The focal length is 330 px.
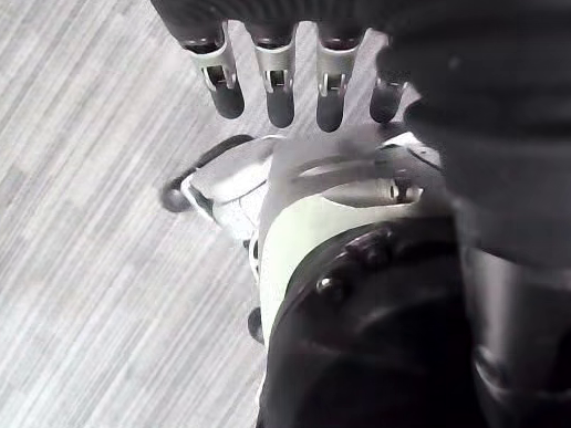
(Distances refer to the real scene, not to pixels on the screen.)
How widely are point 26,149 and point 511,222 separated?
2.511ft

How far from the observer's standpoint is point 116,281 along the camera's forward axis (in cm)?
65.2

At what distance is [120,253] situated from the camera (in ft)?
2.121

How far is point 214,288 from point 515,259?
2.065 ft

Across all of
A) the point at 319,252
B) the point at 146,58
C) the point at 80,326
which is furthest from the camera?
the point at 80,326

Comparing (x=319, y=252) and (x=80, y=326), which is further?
(x=80, y=326)

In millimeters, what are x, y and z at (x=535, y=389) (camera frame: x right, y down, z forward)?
(56, 39, 72)

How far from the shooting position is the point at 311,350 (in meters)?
0.105

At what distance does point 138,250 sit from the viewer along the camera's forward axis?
0.646 metres

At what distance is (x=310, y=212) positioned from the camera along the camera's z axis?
0.580ft

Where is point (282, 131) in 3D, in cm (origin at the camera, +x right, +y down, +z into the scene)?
(-0.4, -15.4, 61.6)

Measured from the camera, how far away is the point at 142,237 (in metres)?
0.643

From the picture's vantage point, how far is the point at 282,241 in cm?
17.6

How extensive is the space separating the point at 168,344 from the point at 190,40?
660 mm

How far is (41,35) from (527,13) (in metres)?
0.776

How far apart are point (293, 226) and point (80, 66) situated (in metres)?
0.624

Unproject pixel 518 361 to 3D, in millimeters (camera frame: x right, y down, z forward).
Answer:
(52, 33, 72)

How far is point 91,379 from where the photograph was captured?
674 mm

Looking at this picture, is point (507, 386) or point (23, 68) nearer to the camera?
point (507, 386)

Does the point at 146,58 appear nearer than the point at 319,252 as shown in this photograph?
No

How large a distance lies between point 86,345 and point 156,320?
0.443ft

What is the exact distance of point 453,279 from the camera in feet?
0.335

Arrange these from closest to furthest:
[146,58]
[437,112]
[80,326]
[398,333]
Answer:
[437,112] → [398,333] → [146,58] → [80,326]
